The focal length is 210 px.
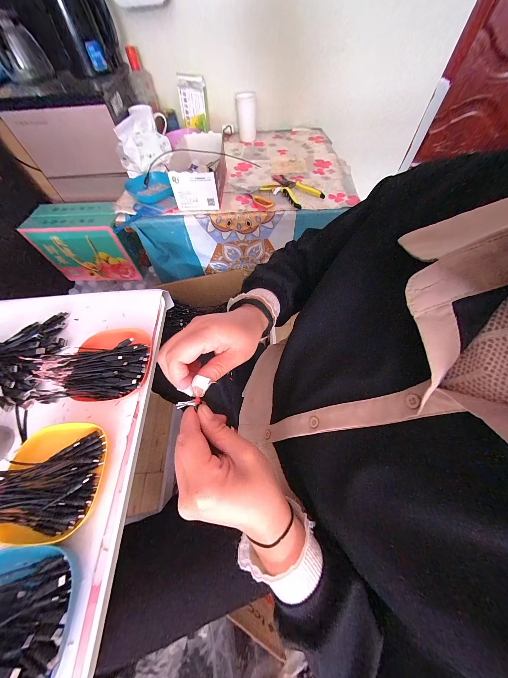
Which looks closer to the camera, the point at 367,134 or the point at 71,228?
the point at 71,228

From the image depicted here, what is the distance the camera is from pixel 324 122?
0.940 m

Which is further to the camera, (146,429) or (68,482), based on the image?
(146,429)

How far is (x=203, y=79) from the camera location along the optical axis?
28.51 inches

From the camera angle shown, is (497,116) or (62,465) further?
(497,116)

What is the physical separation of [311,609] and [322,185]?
0.881m

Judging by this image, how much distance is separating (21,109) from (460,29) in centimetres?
149.3

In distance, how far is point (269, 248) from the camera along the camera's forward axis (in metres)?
0.718

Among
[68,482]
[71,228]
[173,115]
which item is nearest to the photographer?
[68,482]

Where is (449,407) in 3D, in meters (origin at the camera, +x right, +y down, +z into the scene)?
(0.146, 0.051, 0.160)

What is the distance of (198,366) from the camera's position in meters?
0.213

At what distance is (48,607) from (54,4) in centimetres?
121.4

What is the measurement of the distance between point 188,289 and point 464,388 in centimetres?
81.5

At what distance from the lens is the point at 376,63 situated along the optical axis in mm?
737

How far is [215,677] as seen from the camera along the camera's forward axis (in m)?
0.405

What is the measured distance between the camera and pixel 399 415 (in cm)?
18.3

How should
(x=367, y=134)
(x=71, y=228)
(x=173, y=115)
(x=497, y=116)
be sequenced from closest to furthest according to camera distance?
(x=71, y=228) → (x=173, y=115) → (x=367, y=134) → (x=497, y=116)

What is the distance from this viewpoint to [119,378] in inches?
13.89

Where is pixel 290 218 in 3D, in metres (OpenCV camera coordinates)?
(0.107, -0.349, 0.621)

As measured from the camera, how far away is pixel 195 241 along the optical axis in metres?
0.675

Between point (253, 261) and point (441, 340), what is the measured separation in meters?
0.688

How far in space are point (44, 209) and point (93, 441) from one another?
898 mm

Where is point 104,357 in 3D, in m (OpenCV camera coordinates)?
(-0.265, 0.033, 0.380)
